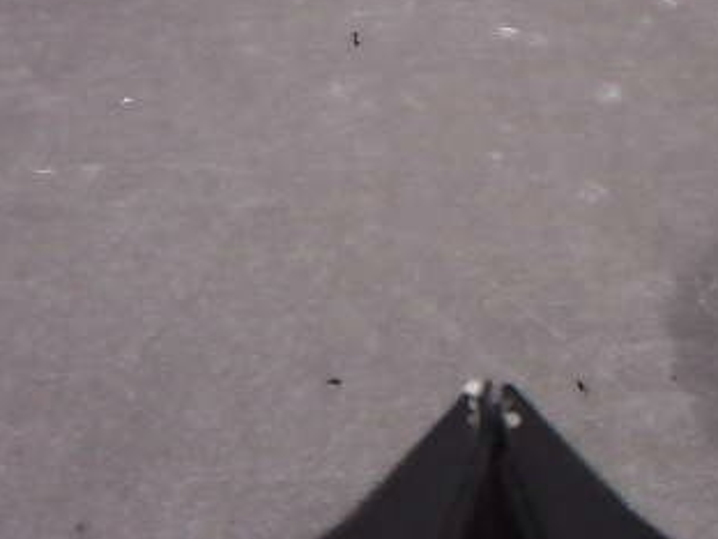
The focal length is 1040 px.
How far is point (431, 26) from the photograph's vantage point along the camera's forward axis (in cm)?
51.9

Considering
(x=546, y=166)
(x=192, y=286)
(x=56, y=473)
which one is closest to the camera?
(x=56, y=473)

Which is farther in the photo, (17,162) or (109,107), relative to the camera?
(109,107)

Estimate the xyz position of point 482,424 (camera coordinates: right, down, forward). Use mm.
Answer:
(14, 17, 118)

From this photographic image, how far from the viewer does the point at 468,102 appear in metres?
0.45

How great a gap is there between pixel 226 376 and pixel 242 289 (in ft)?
0.14

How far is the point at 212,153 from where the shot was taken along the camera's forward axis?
1.372 ft

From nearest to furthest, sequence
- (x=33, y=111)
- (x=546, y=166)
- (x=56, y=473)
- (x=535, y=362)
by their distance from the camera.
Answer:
(x=56, y=473)
(x=535, y=362)
(x=546, y=166)
(x=33, y=111)

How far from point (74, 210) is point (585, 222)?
0.18 metres

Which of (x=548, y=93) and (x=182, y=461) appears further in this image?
(x=548, y=93)

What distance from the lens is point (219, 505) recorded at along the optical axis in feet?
0.90

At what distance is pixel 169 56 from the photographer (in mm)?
491

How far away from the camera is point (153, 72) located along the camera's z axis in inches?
18.79

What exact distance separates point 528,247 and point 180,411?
5.17 inches

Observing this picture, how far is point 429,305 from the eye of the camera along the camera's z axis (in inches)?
13.30

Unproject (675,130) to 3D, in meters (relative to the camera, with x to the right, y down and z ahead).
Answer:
(0.134, -0.059, 0.429)

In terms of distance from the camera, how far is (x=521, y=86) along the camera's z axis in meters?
0.47

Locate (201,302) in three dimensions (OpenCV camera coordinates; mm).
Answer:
(-49, 10, 343)

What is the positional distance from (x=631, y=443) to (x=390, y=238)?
0.12 m

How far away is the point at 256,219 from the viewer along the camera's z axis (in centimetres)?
38.1

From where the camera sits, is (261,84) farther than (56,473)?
Yes

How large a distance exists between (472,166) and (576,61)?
0.11 m

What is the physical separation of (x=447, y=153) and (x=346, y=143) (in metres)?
0.04
